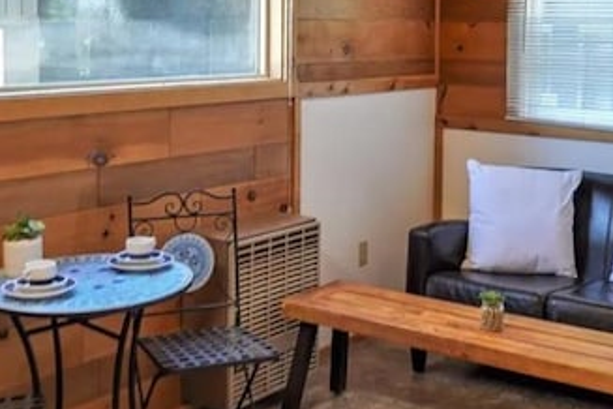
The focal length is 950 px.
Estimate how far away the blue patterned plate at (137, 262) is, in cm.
291.8
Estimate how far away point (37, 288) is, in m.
2.604
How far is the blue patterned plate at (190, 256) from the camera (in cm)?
328.3
